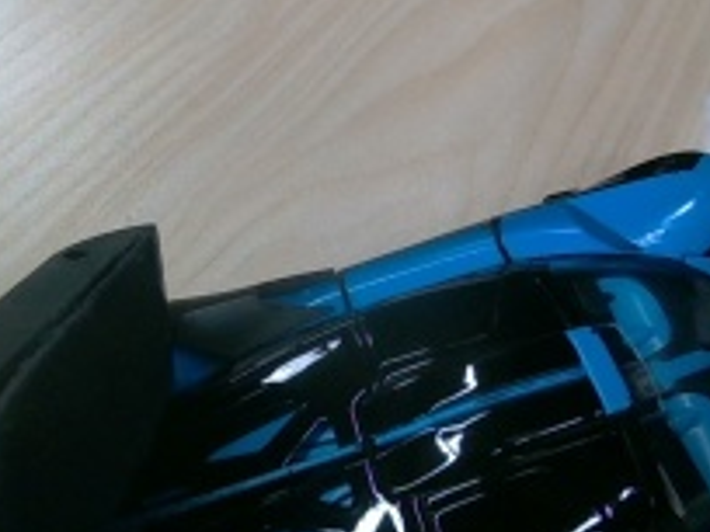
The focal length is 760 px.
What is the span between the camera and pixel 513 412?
8.7cm

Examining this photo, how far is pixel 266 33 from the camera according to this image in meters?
0.171

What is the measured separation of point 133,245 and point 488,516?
0.049 m

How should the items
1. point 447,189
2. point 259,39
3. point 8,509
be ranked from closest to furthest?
point 8,509, point 447,189, point 259,39

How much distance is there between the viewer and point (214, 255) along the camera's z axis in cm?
14.1

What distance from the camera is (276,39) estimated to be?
6.67 inches

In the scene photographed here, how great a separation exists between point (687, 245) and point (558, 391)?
39 mm

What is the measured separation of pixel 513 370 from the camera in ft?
0.295

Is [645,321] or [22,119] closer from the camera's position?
[645,321]

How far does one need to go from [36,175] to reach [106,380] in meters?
0.091

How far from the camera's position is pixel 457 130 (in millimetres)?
154

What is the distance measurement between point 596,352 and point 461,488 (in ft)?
0.077

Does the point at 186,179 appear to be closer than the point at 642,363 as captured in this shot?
No

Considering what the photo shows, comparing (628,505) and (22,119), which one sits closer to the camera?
(628,505)

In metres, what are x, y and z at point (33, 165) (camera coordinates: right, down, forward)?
(-0.064, -0.020, 0.154)

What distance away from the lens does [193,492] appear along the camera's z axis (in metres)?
0.080

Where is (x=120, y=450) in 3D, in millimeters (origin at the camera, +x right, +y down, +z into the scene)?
(-23, 18, 77)

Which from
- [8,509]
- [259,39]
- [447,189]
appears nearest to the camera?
[8,509]

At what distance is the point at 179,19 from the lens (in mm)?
174

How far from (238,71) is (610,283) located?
0.098 m

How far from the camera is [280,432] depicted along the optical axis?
9.1cm

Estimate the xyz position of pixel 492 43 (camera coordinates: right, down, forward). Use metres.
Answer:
(0.031, -0.051, 0.167)

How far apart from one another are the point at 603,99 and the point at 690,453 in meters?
0.090
